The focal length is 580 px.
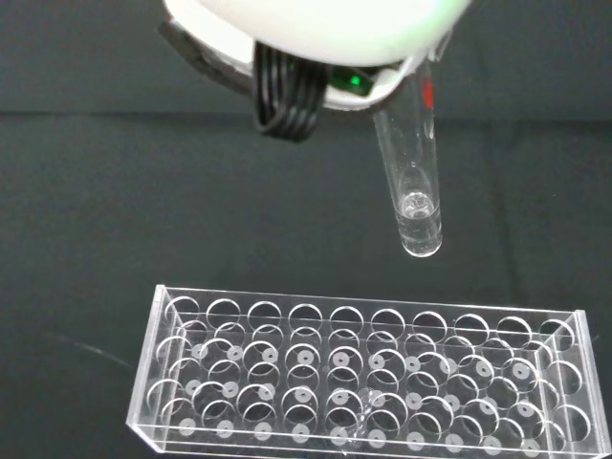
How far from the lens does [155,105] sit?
51.7cm

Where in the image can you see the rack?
[363,383]

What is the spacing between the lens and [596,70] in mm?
543

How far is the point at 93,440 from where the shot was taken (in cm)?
37.1

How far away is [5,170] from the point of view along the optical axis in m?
0.479

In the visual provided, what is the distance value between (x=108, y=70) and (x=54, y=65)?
5.0cm

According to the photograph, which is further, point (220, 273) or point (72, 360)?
point (220, 273)

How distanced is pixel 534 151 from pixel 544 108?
0.052 m

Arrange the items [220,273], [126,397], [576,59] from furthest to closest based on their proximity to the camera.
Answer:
[576,59] → [220,273] → [126,397]

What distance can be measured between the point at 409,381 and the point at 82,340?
0.224 metres

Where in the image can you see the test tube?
(413, 192)

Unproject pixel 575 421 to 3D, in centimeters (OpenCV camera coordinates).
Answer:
(15.7, 11.3, 34.9)

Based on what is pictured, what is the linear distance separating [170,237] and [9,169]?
15.2 cm

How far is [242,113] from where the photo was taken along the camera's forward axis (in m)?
0.512

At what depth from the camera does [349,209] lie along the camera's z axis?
461 millimetres

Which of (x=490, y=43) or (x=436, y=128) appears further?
(x=490, y=43)

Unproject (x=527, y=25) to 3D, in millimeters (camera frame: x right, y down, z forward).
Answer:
(213, -200, 574)

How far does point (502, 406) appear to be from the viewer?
0.379m

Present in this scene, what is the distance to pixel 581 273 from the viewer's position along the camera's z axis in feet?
1.424
